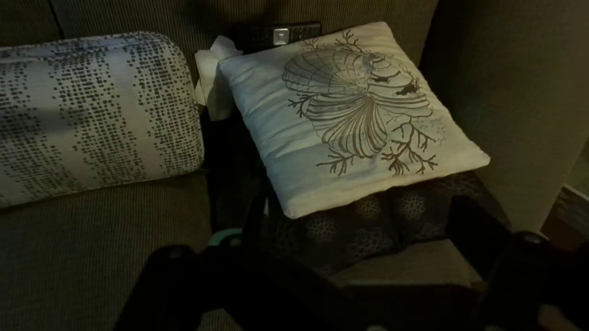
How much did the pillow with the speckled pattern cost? The photo can't show what that pillow cost, so I can't tell.
Distance of the square cream embroidered cloth pillow located at (349, 124) from the lens, in m? 0.584 meters, roughly.
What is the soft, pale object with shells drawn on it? A throw pillow
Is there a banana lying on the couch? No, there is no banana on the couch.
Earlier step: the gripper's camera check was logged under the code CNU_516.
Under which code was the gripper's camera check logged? The camera check was logged under the code CNU_516.
